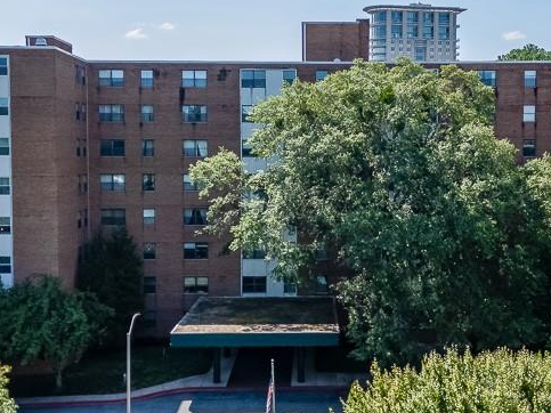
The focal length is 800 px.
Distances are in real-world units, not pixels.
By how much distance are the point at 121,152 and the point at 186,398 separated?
18.4 meters

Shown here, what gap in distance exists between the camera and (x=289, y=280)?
4296cm

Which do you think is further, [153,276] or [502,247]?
[153,276]

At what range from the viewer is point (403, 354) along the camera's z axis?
129ft

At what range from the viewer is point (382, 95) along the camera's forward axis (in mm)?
39579

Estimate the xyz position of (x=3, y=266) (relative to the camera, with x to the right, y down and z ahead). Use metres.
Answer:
(-15.88, 3.50, 47.94)

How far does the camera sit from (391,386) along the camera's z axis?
67.8ft

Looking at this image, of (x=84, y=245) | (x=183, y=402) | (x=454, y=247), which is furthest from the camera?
(x=84, y=245)

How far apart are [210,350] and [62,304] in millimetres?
9812

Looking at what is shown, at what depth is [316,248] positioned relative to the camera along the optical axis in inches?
1604

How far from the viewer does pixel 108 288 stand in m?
51.3

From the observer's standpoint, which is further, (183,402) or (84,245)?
(84,245)

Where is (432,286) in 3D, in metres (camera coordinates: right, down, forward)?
(7.48, 3.81, 37.45)

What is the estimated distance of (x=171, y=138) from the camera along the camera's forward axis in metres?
54.6

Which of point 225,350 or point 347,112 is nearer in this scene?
point 347,112

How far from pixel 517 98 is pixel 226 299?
24102 mm

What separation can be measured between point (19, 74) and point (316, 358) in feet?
81.3

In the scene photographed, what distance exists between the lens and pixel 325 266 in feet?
176

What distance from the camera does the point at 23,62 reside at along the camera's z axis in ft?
157

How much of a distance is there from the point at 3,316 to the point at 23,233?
5324mm

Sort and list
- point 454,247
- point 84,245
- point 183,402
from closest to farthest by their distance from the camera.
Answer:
point 454,247, point 183,402, point 84,245

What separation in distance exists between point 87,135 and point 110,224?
6.18 m

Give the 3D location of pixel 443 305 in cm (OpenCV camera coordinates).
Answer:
(815, 479, 3830)
